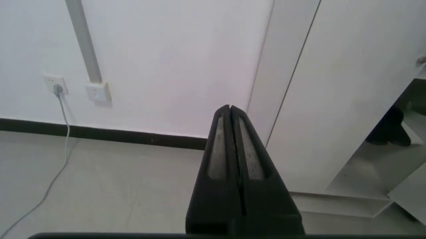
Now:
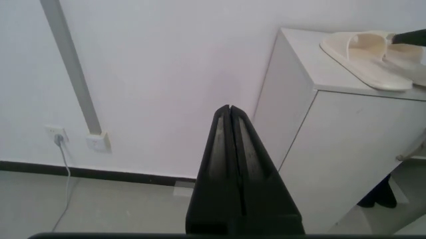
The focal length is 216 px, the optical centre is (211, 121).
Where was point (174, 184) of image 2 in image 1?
[175, 145]
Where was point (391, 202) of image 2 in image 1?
[404, 141]
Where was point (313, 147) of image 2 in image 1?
[324, 41]
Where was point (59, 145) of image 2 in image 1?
[58, 96]
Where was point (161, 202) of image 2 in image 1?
[163, 162]
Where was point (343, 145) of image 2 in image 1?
[356, 38]
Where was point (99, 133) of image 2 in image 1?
[99, 81]
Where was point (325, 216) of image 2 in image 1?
[336, 151]
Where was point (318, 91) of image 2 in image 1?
out of view
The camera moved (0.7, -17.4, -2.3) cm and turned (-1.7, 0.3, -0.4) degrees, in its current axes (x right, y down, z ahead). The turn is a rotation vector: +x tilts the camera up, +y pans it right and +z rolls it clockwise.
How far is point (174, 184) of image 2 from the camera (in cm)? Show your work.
Match in image 1: (175, 145)
Lens distortion: small
Corrected for the turn = (175, 145) rotated by (1.7, -0.3, 0.4) degrees = (174, 138)
Parallax in y = 138 - 184 = -46 px
Pixels from centre = 138 - 121 = 17 px
Depth = (focal length * move down - pixels from centre * move ahead) / parallax = (216 * (-17.4) - 17 * (-2.3)) / (-46) = (-3758.4 - (-39.1)) / (-46) = -3719.3 / (-46) = 80.9 cm
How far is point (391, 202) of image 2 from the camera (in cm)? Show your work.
Match in image 1: (404, 141)
Lens distortion: too large to triangulate
Estimated depth ≈ 54.4 cm
